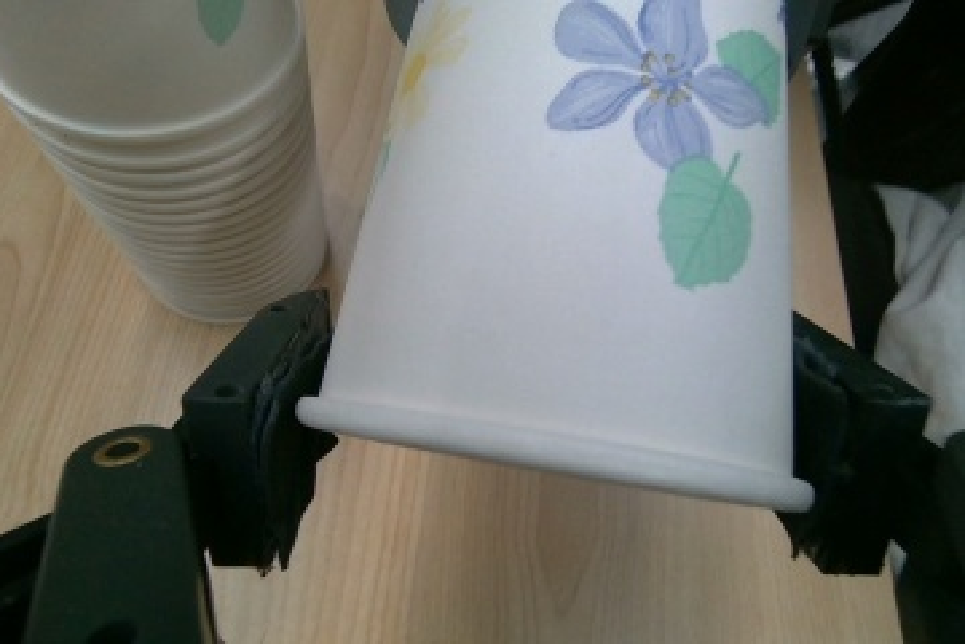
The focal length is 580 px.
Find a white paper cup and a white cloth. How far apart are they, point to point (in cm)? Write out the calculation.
White paper cup: pixel (566, 317), depth ~ 6.9 cm
White cloth: pixel (952, 344), depth ~ 23.6 cm
Gap in the image plane ~ 18.9 cm
Depth gap = 23.6 - 6.9 = 16.7 cm
Distance = sqrt(gap in the image plane**2 + depth gap**2) = sqrt(18.9**2 + 16.7**2) = 25.2 cm
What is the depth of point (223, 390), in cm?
7.4
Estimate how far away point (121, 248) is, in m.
0.180
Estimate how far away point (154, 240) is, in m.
0.164
